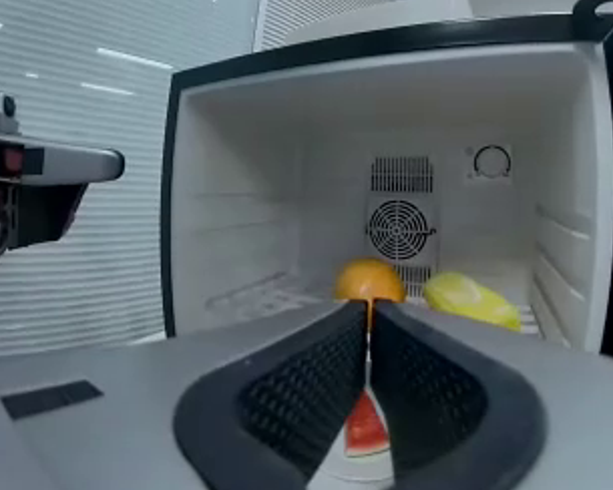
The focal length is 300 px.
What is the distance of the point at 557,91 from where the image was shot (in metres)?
0.147

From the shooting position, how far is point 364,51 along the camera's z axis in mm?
182

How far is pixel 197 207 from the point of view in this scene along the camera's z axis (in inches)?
13.48

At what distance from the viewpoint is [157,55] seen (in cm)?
74.5

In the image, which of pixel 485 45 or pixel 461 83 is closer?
pixel 485 45

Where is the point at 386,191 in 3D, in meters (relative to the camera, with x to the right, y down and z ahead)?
(0.109, -0.070, 0.403)

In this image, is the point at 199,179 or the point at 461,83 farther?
the point at 199,179

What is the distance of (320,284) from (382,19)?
0.364 m

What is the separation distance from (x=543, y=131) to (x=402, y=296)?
0.230 meters

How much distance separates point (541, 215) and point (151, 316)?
3.223 feet

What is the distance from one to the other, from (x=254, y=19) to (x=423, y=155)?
3.068 feet

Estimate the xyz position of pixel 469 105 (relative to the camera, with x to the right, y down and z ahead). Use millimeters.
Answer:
(149, -124, 231)

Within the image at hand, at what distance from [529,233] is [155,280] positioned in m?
0.927

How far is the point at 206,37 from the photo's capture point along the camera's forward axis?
2.683ft

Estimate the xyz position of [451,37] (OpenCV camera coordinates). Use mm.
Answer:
(90, -131, 148)

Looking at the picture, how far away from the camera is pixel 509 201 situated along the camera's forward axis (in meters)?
0.317

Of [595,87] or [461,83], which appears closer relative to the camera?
[595,87]

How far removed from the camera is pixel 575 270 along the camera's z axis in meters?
0.162

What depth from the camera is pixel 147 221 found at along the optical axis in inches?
33.70

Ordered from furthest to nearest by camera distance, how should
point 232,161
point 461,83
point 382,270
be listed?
point 232,161 > point 382,270 > point 461,83

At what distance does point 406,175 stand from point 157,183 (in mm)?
733

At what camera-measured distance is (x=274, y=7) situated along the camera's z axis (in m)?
0.937

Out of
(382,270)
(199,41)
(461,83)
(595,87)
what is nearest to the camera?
(595,87)
